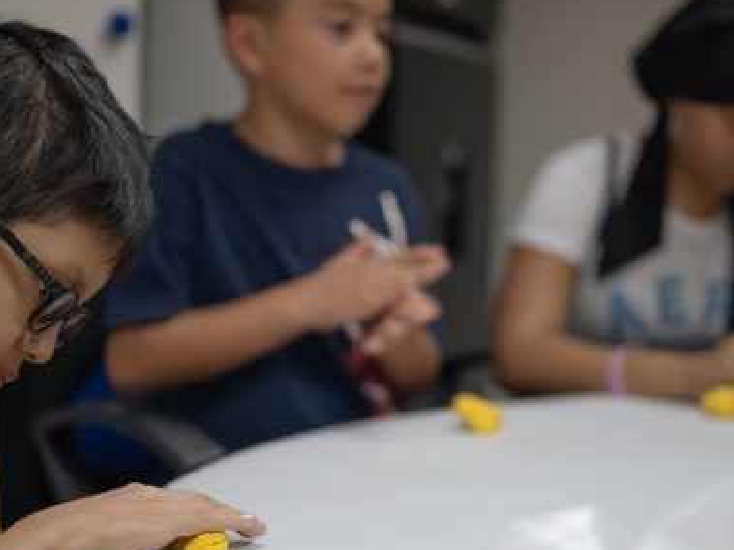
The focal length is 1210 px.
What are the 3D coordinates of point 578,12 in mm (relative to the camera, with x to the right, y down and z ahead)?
(542, -673, 3100)

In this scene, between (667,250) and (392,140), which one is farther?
(392,140)

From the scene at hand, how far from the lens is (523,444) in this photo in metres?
1.15

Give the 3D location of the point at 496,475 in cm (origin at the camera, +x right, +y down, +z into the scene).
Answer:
(11, 17, 102)

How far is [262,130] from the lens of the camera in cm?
153

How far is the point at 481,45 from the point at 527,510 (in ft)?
7.40

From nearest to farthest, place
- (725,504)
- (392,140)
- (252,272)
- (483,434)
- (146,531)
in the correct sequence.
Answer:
1. (725,504)
2. (146,531)
3. (483,434)
4. (252,272)
5. (392,140)

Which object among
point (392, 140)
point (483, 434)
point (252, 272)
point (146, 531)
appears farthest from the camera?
point (392, 140)

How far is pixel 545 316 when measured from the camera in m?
1.63

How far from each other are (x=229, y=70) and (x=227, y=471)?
1.32m

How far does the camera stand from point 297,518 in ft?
2.79

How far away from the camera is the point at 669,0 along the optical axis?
2997 mm

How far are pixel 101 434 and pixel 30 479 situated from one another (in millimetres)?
95

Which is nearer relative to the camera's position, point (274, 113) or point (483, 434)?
point (483, 434)

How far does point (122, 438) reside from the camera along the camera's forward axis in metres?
1.36

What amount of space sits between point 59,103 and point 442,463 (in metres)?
0.48

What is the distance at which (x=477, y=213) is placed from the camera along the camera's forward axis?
2941 mm

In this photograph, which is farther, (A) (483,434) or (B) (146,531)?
(A) (483,434)

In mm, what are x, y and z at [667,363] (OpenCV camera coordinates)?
(361, 106, 1444)

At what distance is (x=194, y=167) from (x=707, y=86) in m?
0.67

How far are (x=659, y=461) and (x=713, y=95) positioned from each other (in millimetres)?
640

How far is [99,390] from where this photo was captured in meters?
1.48

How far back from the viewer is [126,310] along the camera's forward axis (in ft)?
4.47
